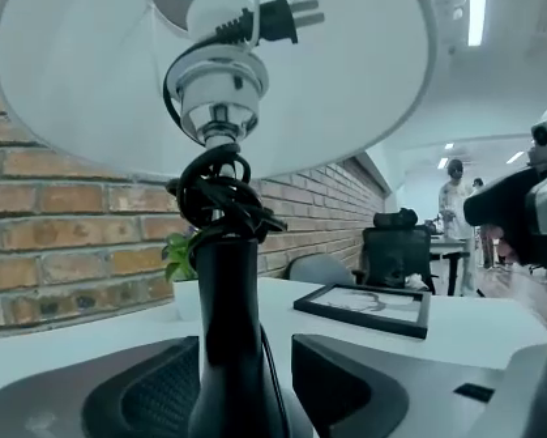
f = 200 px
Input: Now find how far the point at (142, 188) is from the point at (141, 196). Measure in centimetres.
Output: About 1.6 cm, straight-line.
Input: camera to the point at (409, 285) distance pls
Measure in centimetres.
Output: It's about 114.9 cm away.
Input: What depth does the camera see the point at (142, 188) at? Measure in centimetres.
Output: Approximately 32.7 cm.
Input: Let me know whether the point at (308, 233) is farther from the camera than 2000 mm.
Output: No.
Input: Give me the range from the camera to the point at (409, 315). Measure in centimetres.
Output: 23.9 cm from the camera.
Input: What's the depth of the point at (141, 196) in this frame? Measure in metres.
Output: Maybe 0.324 m.
